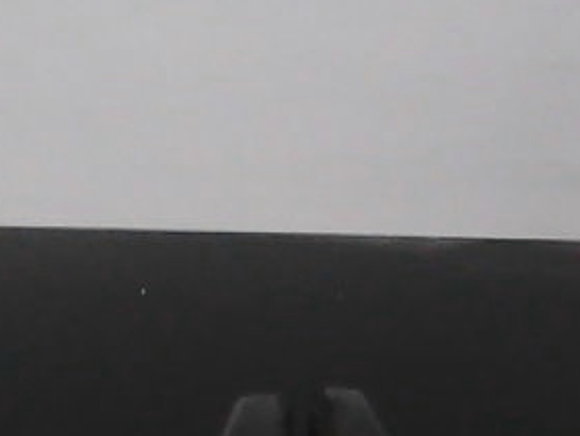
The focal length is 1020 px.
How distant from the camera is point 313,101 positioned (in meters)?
0.88

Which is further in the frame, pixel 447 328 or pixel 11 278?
pixel 11 278

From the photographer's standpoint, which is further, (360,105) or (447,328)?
(360,105)

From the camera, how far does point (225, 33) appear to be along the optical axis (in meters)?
0.86

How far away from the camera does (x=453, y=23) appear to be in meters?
0.86

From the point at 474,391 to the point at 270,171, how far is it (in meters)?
0.31

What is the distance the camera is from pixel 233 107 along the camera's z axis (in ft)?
2.90

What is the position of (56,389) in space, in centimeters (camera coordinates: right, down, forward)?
(-15.3, 11.3, 66.9)

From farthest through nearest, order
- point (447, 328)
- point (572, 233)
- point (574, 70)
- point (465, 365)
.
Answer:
point (572, 233)
point (574, 70)
point (447, 328)
point (465, 365)

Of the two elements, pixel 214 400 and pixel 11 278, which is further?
pixel 11 278

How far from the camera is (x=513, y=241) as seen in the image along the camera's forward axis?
0.92 meters

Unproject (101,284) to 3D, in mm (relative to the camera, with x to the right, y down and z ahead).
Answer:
(-150, 53, 810)

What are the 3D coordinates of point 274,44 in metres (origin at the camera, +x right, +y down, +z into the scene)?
(-0.013, -0.148, 0.861)

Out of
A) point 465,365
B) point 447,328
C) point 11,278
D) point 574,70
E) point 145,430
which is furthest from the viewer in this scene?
point 574,70

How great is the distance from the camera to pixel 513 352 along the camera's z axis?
730mm

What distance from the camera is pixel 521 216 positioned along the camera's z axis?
930 millimetres

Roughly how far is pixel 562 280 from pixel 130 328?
35.8 cm

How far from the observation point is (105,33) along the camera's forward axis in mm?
857

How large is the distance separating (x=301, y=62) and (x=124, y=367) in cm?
31.6

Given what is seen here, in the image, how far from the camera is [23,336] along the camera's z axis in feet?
2.40

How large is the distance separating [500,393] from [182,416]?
213 millimetres

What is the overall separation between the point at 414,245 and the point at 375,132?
0.350 feet

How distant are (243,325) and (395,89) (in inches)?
10.36
